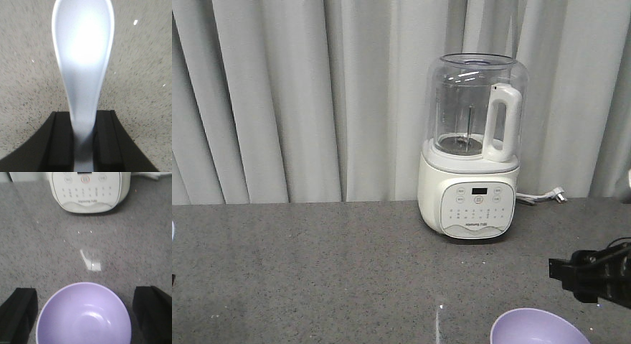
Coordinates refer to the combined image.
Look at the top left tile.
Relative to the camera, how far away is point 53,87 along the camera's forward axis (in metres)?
0.291

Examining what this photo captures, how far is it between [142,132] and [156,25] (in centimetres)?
19.2

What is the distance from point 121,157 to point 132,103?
0.727 feet

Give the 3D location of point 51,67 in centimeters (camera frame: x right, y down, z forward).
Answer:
(-6.0, -3.1, 30.0)

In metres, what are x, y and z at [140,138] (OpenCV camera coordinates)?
(0.082, 0.078, 0.273)

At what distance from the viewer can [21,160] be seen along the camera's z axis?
66mm

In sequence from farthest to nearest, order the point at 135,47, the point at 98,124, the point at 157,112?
the point at 135,47 > the point at 157,112 > the point at 98,124

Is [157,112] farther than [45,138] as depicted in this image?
Yes

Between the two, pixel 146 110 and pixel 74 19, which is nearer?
pixel 74 19

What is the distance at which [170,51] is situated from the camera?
311 millimetres

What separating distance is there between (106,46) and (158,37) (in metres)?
0.255

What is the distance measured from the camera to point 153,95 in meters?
0.290

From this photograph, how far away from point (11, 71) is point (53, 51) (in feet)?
0.261

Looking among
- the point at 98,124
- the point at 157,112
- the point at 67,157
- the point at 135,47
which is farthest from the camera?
the point at 135,47

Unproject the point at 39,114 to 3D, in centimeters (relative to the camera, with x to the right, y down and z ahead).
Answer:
(-7.2, 4.5, 27.9)

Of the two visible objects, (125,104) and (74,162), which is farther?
(125,104)

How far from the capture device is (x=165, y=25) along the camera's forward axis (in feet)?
1.062

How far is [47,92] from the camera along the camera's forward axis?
289 mm

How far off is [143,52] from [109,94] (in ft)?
0.320

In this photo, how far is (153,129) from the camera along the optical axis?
0.905ft

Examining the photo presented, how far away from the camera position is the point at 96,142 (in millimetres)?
91

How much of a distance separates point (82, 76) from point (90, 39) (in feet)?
0.072

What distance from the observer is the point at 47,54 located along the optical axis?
0.306 metres
